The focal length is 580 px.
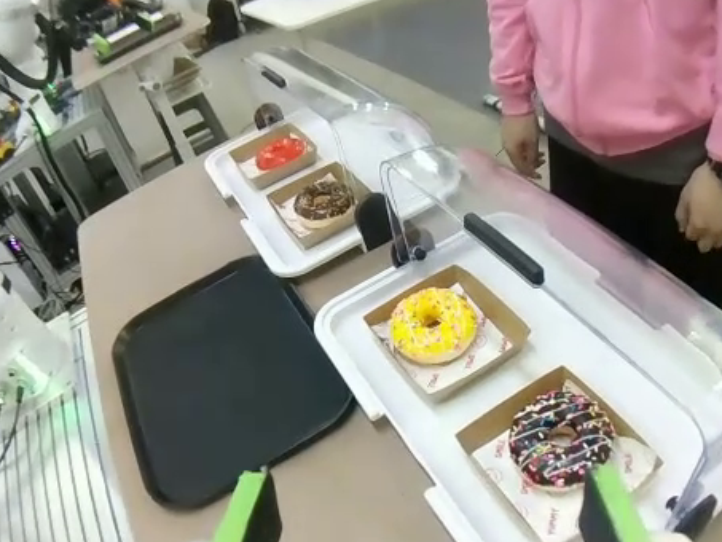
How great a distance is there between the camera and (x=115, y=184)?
9.502 feet

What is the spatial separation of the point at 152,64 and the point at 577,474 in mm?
2023

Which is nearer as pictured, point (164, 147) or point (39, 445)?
point (39, 445)

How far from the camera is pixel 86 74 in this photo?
1.96 m

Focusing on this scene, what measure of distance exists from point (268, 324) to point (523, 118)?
0.47m

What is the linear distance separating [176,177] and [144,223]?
0.470ft

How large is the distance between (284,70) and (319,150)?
0.20 m

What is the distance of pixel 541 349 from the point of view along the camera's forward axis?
1.884 feet

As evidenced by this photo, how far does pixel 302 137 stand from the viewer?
1033 millimetres

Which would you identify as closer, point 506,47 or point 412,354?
point 412,354

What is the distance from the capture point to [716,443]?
0.29 meters

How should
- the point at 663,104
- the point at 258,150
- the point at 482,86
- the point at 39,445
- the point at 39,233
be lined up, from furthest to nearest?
the point at 482,86 → the point at 39,233 → the point at 258,150 → the point at 39,445 → the point at 663,104

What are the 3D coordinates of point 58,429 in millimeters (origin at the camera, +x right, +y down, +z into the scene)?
(-535, 267, 884)

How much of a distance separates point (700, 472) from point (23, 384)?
1031 millimetres

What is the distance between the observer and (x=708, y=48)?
19.76 inches

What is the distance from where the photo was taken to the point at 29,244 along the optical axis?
2.17 metres

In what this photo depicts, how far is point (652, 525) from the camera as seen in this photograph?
403 mm

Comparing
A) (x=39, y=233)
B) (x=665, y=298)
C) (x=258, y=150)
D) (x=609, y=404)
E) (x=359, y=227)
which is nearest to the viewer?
(x=665, y=298)

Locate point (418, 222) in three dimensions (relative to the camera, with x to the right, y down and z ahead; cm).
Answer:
(6.8, -5.9, 68.5)

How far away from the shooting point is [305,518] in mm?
513

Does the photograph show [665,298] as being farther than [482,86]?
No

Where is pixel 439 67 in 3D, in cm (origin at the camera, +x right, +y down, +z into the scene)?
(42.8, -116.0, 311.3)

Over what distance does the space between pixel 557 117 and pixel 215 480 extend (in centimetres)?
60.6
